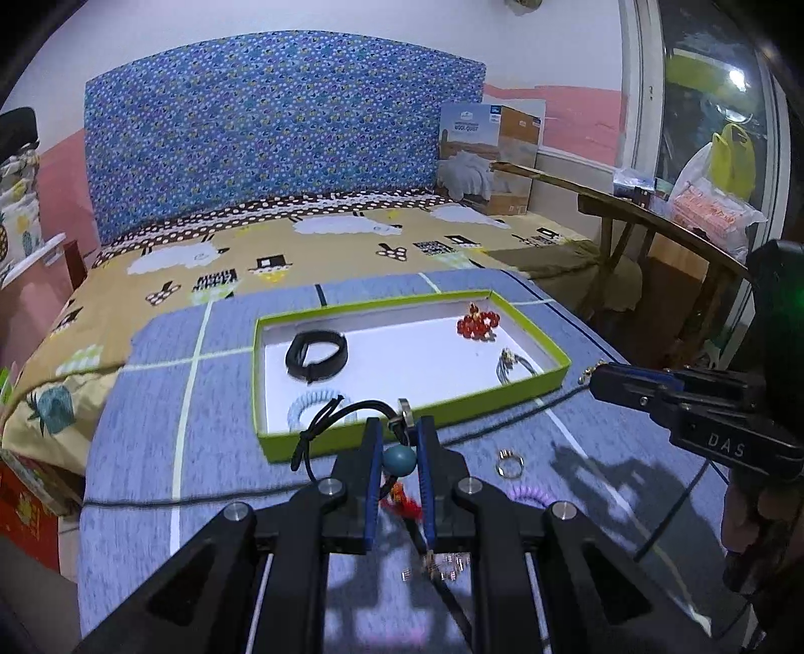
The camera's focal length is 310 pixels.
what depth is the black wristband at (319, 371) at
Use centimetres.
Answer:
26.4 centimetres
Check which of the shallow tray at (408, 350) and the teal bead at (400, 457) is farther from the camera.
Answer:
the shallow tray
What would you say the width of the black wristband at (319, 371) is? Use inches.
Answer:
2.2 inches
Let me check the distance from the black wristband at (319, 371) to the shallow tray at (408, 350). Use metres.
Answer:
0.095 metres
